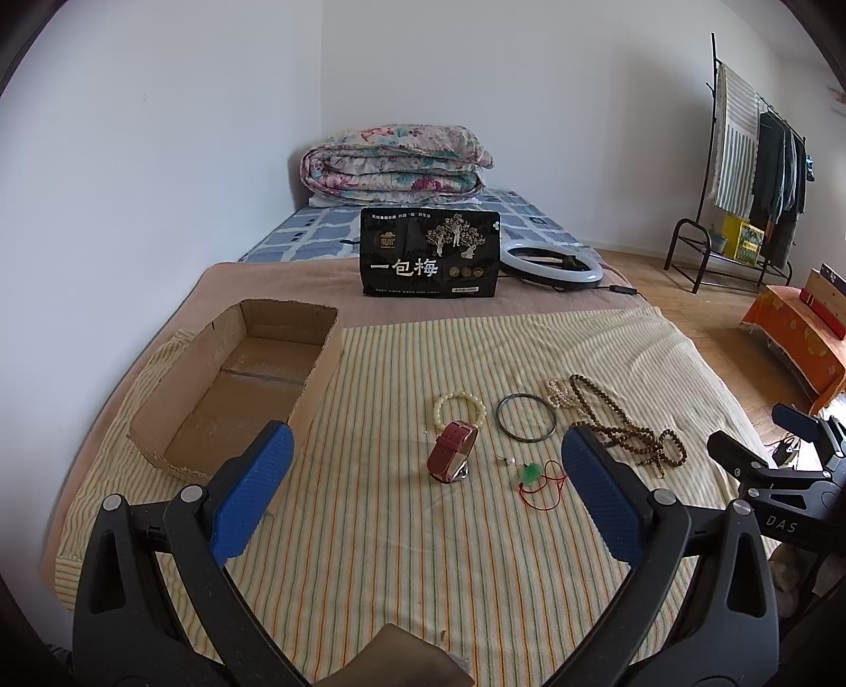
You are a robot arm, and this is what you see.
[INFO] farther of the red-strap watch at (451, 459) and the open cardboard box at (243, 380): The open cardboard box.
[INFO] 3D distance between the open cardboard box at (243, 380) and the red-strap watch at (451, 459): 11 inches.
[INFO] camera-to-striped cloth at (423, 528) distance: 9 inches.
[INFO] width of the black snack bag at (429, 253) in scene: 6 inches.
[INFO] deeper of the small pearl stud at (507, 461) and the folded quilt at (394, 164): The folded quilt.
